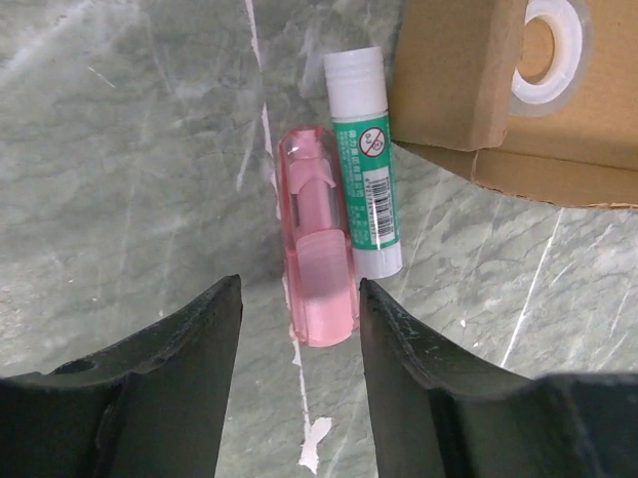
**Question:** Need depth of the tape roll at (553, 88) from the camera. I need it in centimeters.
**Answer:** Roughly 17.8 centimeters from the viewpoint.

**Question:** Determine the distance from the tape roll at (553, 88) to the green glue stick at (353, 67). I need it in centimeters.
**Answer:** ~9.2 centimeters

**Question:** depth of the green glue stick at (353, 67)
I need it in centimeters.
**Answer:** Approximately 14.1 centimeters.

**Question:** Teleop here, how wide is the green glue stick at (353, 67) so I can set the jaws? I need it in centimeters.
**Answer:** My estimate is 1.7 centimeters.

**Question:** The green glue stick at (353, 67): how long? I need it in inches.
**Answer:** Estimated 3.2 inches.

